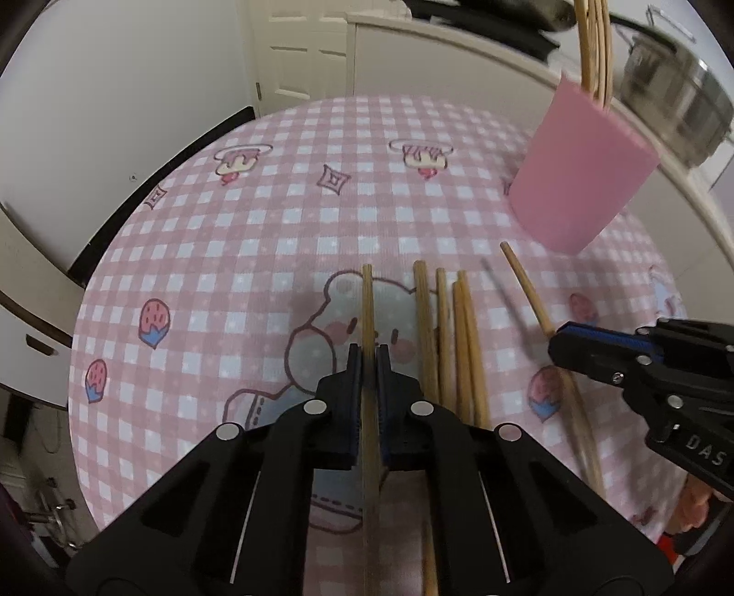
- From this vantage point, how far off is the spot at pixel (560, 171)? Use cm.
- About 13.3 centimetres from the camera.
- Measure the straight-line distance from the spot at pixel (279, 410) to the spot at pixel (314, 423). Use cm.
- Just about 5.6 centimetres.
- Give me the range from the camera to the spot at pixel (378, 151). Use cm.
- It's roughly 20.8 centimetres from the lens.
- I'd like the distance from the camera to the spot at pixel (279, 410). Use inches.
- Somewhere near 4.6 inches.
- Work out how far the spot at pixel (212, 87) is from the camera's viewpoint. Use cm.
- Somewhere near 102.3 centimetres.
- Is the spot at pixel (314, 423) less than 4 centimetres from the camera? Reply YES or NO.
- NO.
